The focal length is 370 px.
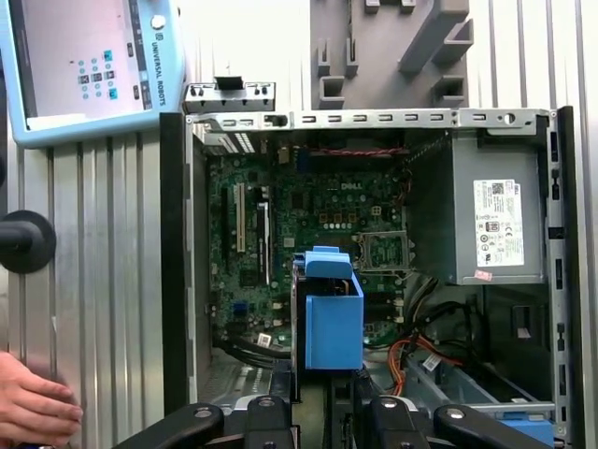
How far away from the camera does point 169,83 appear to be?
0.450 meters

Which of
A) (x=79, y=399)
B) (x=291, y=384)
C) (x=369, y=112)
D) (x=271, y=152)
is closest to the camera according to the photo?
(x=291, y=384)

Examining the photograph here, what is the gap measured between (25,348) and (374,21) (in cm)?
63.3

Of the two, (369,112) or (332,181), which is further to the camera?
(332,181)

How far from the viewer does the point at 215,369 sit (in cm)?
44.7

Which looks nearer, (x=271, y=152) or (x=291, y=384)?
(x=291, y=384)

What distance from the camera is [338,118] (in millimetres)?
317

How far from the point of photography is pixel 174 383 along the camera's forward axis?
309 millimetres

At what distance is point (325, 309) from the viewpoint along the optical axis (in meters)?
0.128

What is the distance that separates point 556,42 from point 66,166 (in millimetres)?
679

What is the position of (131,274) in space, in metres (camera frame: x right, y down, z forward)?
(-0.221, 0.060, 0.483)

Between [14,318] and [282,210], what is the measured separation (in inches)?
15.14

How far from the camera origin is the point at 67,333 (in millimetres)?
483

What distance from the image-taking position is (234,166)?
0.471 m

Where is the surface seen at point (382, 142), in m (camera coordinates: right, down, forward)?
(0.076, -0.078, 0.334)

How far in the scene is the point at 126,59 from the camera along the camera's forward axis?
1.512 feet

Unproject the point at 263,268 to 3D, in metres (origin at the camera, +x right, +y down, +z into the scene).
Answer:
(-0.038, 0.043, 0.397)

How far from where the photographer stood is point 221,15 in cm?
49.4

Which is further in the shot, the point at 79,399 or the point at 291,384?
the point at 79,399

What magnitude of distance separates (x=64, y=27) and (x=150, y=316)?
0.387 metres

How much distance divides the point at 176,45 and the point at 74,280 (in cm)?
32.9

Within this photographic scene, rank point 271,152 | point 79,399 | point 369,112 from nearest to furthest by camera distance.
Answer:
point 369,112
point 271,152
point 79,399

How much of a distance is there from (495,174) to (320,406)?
28.2cm
